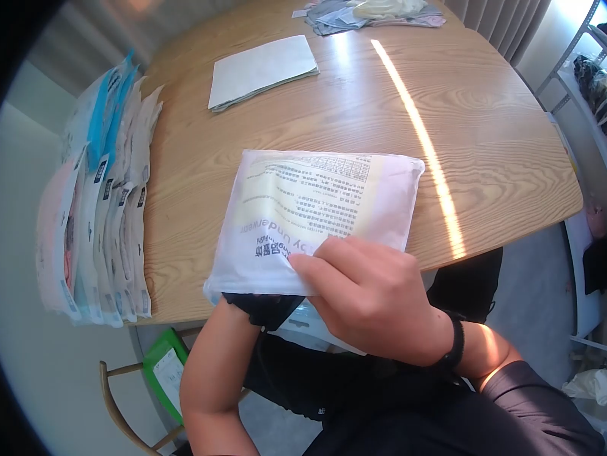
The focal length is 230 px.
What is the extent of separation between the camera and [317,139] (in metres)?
0.370

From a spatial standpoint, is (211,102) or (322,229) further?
(211,102)

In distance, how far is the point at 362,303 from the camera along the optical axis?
134mm

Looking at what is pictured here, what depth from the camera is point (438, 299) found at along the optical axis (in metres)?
0.629

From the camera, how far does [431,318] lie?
0.516 ft

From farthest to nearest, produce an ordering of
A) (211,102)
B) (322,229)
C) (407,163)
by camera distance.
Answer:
(211,102) → (407,163) → (322,229)

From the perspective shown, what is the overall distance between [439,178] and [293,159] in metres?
0.220

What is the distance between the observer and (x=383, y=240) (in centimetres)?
24.0

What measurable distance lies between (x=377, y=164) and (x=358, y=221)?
0.089 m

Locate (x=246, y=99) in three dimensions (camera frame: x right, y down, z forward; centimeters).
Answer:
(-12.9, -27.0, 43.2)

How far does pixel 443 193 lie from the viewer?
303 mm

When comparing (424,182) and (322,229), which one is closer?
(322,229)

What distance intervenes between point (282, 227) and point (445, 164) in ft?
0.911

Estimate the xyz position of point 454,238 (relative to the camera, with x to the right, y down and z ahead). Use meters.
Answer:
(0.217, 0.014, 0.287)

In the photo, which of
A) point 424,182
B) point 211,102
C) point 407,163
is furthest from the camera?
point 211,102

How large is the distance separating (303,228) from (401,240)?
4.52 inches

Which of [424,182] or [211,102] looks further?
[211,102]

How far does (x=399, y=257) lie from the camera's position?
6.21 inches

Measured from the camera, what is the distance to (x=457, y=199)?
0.296 m

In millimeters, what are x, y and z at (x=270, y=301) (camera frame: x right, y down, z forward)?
(-36, 77, 238)

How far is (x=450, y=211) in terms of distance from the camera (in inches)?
11.65

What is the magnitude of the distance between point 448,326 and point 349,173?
194mm

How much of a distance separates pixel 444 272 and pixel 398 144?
0.477 metres
